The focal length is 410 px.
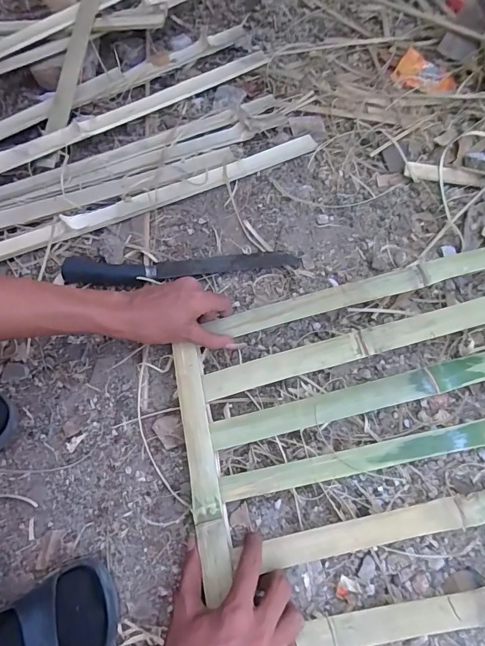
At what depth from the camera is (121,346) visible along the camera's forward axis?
498 millimetres

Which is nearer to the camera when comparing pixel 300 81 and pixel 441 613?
pixel 441 613

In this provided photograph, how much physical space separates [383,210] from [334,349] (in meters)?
0.241

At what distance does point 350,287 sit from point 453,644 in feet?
1.181

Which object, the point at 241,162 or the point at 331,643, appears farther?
the point at 241,162

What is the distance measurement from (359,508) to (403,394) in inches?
4.96

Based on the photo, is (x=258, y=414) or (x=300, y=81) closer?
(x=258, y=414)

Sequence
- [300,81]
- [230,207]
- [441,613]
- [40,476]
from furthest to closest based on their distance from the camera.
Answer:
[300,81]
[230,207]
[40,476]
[441,613]

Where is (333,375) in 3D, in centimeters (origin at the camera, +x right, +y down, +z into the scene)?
(10.7, 6.2, 47.6)

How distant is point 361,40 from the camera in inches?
27.33

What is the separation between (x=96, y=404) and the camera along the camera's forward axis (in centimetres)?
47.2

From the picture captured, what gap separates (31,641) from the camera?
1.143 ft

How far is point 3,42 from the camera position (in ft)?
2.031

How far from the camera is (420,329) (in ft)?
1.496

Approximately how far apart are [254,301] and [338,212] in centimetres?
18.3

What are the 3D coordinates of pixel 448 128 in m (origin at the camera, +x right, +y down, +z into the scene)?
(0.293, -0.278, 0.578)

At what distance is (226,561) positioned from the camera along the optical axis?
0.374 metres

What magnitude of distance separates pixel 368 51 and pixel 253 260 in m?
0.449

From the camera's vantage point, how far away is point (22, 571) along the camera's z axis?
0.408 m

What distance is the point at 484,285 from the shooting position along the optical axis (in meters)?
0.523

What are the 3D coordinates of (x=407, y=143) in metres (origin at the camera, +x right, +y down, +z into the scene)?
(0.242, -0.263, 0.593)

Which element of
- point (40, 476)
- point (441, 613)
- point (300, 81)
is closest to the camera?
point (441, 613)

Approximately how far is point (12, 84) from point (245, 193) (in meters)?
0.453
